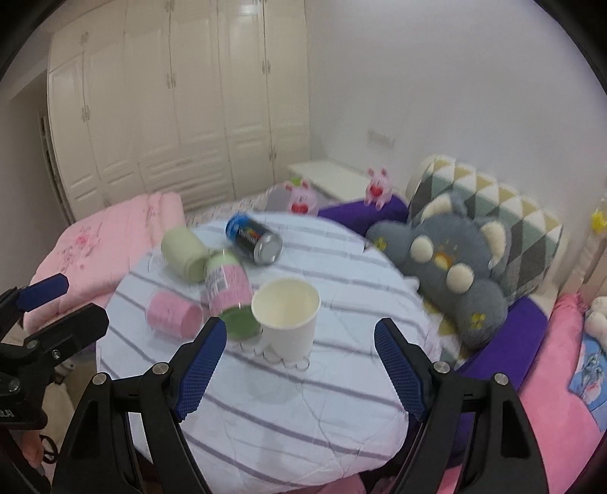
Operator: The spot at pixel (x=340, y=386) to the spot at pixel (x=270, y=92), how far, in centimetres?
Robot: Looks like 205.7 centimetres.
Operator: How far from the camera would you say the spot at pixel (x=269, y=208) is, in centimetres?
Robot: About 134.6 centimetres from the camera.
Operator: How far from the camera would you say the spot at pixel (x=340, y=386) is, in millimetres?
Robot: 237 millimetres from the camera.
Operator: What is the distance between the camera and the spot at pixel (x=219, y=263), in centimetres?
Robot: It's about 32.8 centimetres away.
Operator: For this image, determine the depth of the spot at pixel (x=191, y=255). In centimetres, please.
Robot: 35.8 centimetres or so.
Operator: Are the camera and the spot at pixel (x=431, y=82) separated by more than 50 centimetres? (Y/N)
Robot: Y
